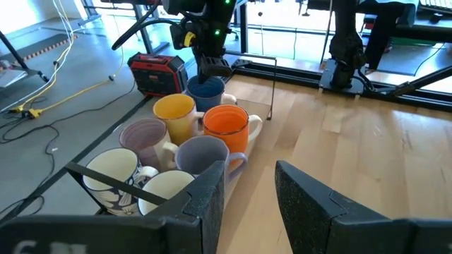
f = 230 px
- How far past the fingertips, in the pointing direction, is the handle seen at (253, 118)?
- 32.9 centimetres
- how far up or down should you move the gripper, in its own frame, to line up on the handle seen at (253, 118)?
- down: 7.7 centimetres
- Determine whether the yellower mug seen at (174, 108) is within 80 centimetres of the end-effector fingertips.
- yep
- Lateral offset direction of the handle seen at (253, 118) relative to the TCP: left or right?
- right
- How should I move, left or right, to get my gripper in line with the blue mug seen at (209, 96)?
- left
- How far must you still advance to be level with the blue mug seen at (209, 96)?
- 41.6 centimetres
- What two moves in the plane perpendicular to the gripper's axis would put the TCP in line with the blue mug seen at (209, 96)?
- left: 5.4 centimetres; down: 5.1 centimetres
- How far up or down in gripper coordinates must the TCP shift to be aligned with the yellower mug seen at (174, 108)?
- down: 6.8 centimetres
